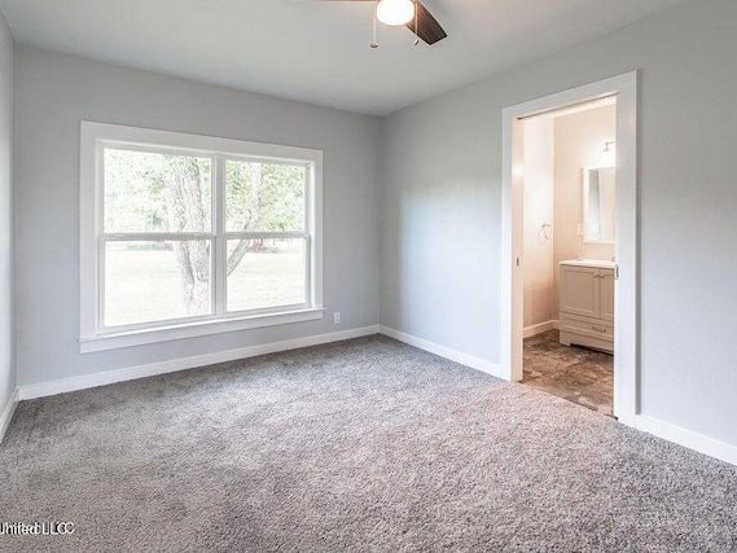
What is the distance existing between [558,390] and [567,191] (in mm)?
2743

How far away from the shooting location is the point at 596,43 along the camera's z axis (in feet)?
9.06

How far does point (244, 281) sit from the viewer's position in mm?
4115

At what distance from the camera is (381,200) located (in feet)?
15.9

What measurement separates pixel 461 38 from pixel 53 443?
3545mm

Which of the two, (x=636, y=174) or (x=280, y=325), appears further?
(x=280, y=325)

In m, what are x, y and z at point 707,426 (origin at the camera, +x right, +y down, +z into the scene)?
(1.89, 0.84, 2.33)

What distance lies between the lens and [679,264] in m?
2.43

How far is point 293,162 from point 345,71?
1158 millimetres

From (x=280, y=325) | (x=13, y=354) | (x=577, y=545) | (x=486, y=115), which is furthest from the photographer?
(x=280, y=325)

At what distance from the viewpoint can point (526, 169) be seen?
477cm

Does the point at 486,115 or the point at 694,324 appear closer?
the point at 694,324

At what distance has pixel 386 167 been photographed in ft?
15.6

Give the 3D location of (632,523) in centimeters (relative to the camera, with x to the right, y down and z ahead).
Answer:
(110, 103, 174)

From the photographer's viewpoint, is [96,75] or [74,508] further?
[96,75]

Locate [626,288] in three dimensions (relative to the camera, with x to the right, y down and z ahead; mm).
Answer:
(1630, 74, 2643)

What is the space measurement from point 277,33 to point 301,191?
181 cm

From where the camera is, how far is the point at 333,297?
462 centimetres

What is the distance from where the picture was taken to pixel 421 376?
3.55 meters

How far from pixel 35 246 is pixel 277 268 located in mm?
1967

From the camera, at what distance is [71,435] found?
2501mm

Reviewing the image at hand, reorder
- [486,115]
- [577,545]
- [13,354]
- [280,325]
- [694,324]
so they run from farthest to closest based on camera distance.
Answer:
1. [280,325]
2. [486,115]
3. [13,354]
4. [694,324]
5. [577,545]

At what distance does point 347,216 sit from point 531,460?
3139 millimetres
